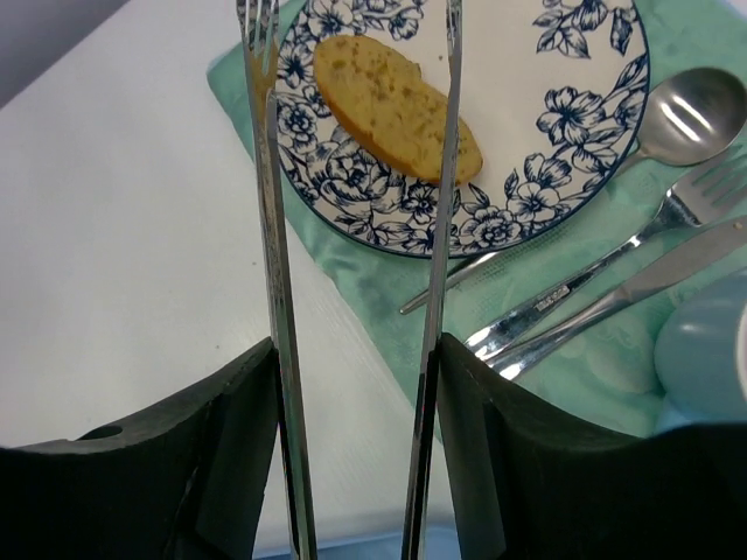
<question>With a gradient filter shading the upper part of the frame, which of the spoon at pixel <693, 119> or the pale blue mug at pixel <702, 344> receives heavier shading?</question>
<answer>the spoon</answer>
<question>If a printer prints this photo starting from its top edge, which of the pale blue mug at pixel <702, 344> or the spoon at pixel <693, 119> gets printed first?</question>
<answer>the spoon</answer>
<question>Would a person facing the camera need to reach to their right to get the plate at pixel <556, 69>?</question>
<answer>no</answer>
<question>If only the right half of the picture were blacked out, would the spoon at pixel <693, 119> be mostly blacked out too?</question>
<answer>yes</answer>
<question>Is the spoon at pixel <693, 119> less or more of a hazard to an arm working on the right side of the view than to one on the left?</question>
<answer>more</answer>
